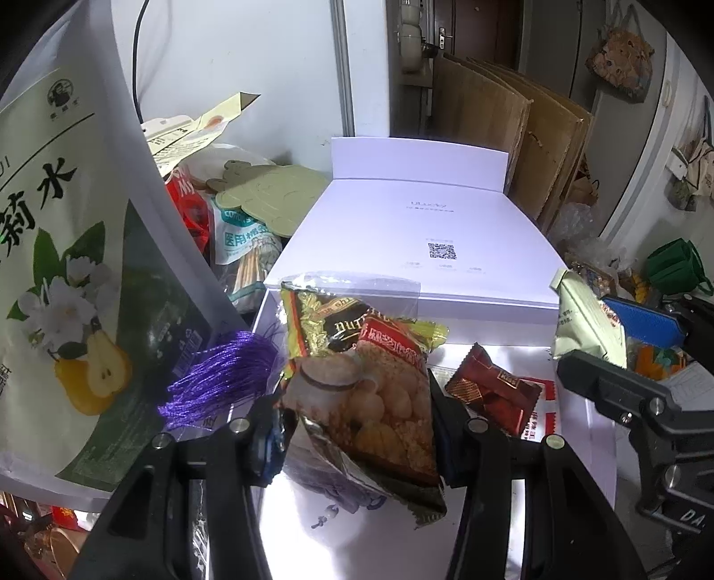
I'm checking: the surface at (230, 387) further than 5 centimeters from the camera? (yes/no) Yes.
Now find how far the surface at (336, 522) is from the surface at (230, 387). 10.6 centimeters.
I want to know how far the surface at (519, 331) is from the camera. 16.7 centimeters.
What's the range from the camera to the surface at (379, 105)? 24.9 centimeters.
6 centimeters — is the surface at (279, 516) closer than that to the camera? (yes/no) No.
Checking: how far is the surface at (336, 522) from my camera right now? 12.8 centimeters.
